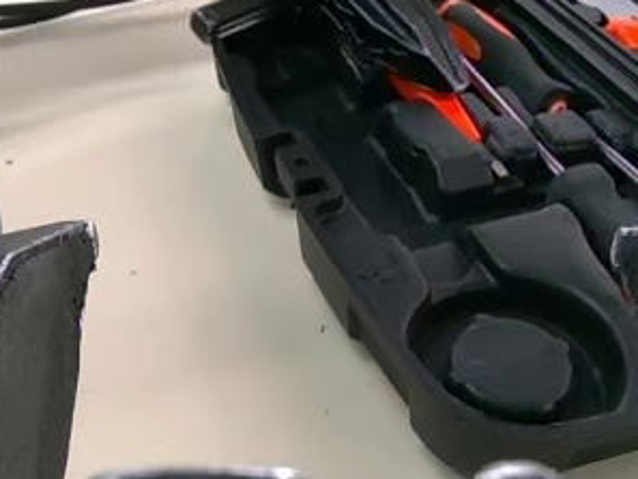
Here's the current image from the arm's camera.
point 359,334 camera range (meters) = 0.250
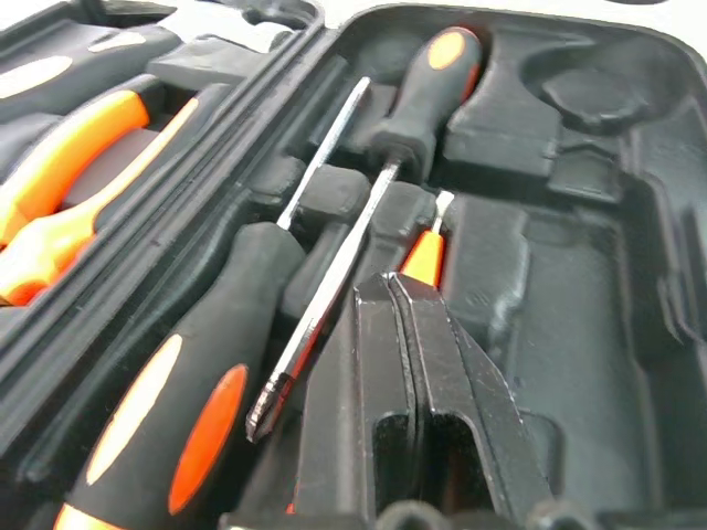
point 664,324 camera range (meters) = 0.101
